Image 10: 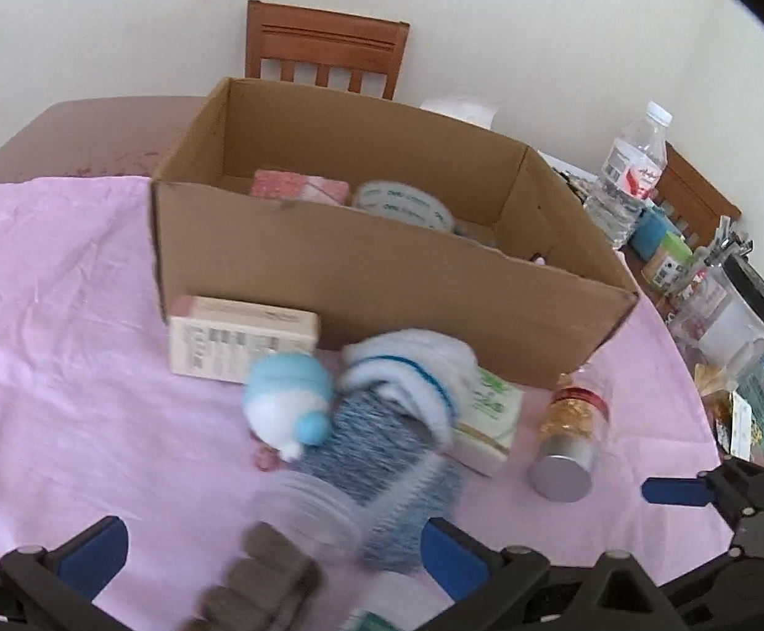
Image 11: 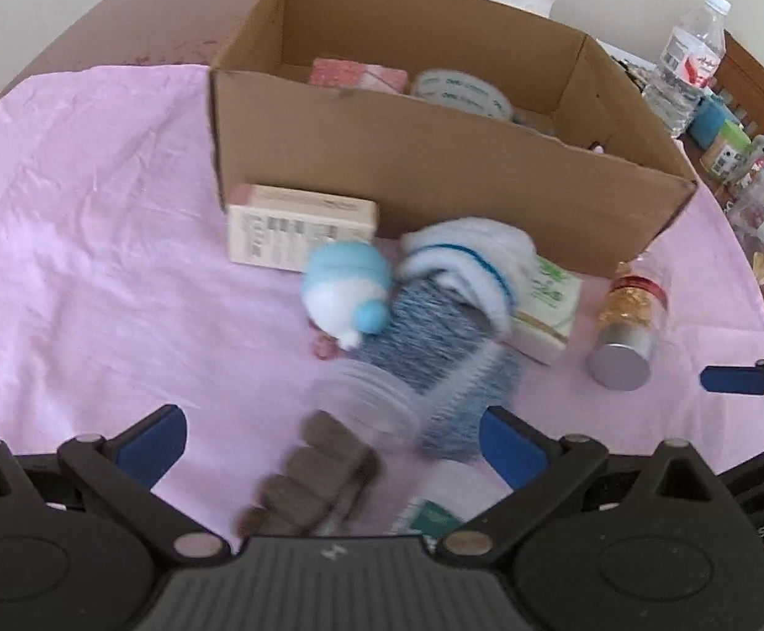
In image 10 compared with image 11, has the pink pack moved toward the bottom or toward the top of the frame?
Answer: Toward the bottom.
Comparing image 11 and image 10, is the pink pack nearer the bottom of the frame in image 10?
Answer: Yes.
